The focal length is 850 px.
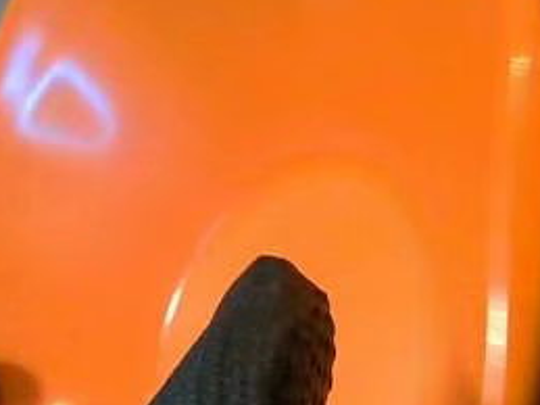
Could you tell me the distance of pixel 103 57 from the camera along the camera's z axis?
235mm

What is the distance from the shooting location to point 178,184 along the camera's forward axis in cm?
23.9

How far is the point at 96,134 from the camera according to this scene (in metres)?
0.246

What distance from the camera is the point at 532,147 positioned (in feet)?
0.307

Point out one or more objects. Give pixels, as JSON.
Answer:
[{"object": "bowl", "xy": [247, 101]}]

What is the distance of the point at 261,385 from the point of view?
7.3 centimetres

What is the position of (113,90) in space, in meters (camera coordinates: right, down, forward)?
(-0.043, -0.031, 0.239)

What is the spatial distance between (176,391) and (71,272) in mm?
183

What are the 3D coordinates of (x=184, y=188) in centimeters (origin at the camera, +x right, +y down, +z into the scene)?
(-2.3, -0.3, 23.9)

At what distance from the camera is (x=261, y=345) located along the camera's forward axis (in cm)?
7.9

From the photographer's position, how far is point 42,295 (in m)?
0.249

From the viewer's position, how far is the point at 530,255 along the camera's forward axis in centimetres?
8.9
